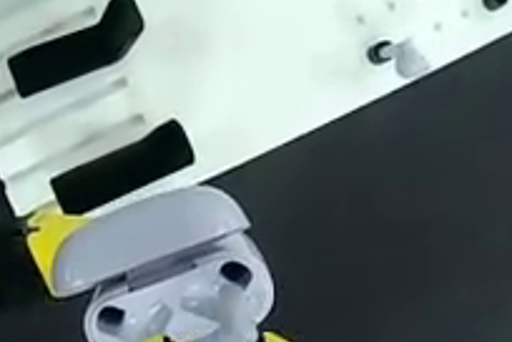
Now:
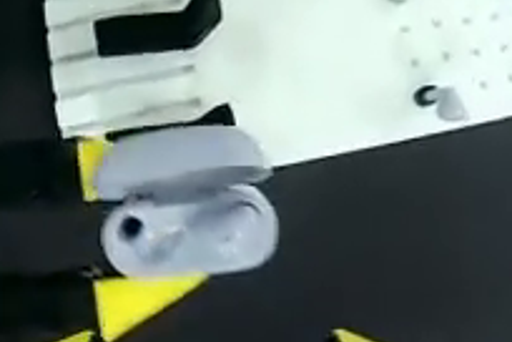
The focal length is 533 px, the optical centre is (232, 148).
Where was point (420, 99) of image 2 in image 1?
[374, 57]
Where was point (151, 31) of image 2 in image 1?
[70, 55]
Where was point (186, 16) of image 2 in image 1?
[105, 29]
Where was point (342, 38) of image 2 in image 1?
[277, 11]
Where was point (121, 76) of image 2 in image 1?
[51, 110]
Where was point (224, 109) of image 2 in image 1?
[171, 125]
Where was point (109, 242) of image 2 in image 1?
[92, 336]
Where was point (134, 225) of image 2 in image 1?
[114, 314]
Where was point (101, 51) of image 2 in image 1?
[22, 90]
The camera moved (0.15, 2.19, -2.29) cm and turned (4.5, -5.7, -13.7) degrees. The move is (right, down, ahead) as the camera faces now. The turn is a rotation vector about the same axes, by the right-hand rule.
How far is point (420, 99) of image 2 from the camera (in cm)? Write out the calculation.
Match in image 1: (374, 57)
Lens distortion: too large to triangulate
Estimated depth ≈ 27.1 cm
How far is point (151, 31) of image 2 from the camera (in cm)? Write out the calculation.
Match in image 1: (70, 55)
Lens distortion: too large to triangulate
Estimated depth ≈ 26.2 cm
